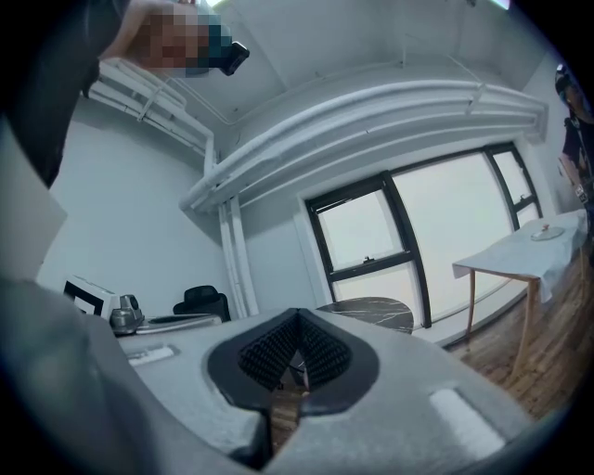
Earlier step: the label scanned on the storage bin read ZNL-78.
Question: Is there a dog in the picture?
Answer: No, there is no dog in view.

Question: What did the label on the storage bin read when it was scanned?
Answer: The label on the storage bin read ZNL-78.

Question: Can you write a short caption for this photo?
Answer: A fisheye view from a gripper shows a bright room with white pipes and large windows.

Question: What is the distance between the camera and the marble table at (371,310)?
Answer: 77.7 centimeters.

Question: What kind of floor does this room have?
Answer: The floor is brown and looks like wood.

